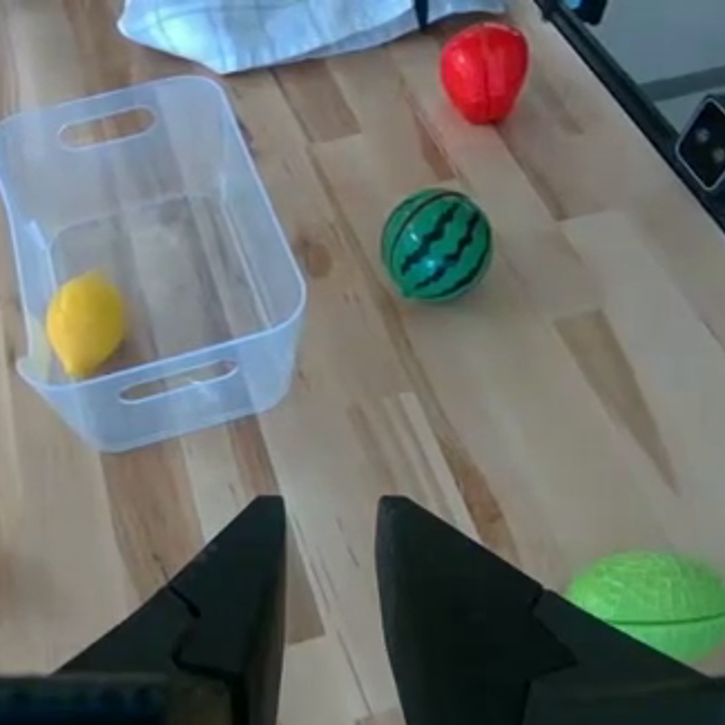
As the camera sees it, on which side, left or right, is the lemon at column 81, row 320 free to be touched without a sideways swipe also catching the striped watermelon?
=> Left
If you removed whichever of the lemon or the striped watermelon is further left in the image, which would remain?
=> The striped watermelon
